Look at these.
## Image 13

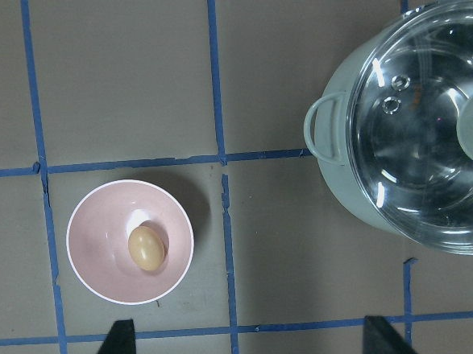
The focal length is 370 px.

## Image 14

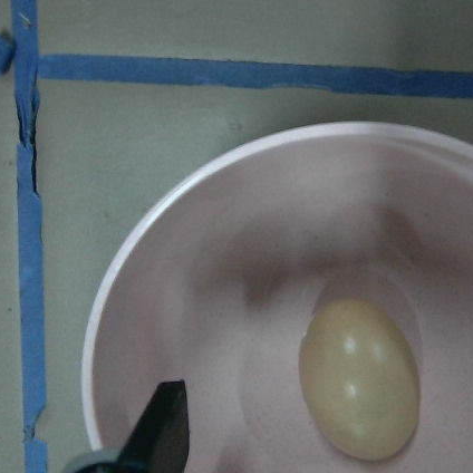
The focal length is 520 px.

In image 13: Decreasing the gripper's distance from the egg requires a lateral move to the left.
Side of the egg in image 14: right.
